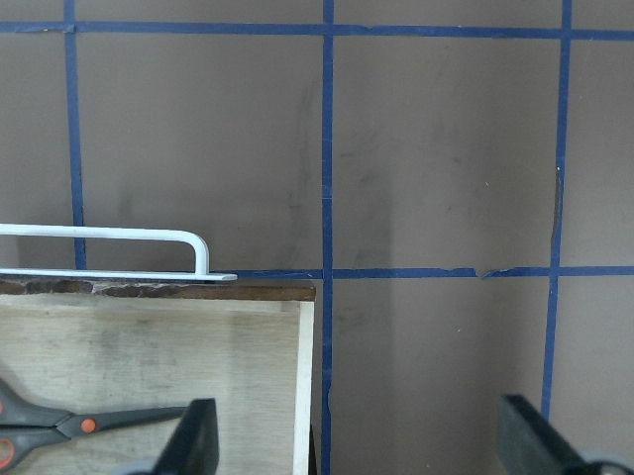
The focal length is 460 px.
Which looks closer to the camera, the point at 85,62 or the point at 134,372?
the point at 134,372

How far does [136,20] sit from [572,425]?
61.5cm

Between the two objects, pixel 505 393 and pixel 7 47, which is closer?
pixel 7 47

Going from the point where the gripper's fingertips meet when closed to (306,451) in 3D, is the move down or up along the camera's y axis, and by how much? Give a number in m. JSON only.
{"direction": "down", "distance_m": 0.093}

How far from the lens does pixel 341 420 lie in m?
0.487

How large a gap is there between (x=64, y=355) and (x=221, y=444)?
0.137 meters

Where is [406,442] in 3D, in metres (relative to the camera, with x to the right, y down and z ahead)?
(0.091, 0.225, 0.494)

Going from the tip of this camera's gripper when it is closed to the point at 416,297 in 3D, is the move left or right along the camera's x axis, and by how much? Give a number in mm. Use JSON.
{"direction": "right", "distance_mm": 87}

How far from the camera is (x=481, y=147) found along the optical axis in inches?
18.21

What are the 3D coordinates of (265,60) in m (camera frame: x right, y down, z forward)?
(-0.055, -0.168, 0.441)

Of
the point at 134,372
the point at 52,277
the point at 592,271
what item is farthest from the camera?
the point at 592,271

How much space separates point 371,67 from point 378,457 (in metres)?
0.407

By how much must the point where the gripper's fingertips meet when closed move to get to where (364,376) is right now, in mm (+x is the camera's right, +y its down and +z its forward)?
(33, 90, 323)

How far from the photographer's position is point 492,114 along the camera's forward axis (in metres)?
0.459

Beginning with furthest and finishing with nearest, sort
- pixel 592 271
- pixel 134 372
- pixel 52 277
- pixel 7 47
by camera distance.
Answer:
pixel 592 271
pixel 7 47
pixel 134 372
pixel 52 277

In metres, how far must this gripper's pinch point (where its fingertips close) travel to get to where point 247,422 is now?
0.223

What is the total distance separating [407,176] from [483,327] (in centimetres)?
17.9

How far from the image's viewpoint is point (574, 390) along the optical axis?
1.633 ft

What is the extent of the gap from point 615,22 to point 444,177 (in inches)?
9.10

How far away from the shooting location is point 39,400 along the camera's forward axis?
344 millimetres

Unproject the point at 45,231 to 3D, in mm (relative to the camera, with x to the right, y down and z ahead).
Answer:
(-190, -2, 312)

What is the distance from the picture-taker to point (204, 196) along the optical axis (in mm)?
453

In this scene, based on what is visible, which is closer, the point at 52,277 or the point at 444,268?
the point at 52,277

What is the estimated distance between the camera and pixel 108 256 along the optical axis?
456mm

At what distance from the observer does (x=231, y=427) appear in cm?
35.3

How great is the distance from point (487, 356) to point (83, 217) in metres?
0.438

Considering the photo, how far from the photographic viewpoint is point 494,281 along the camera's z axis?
47.9 cm
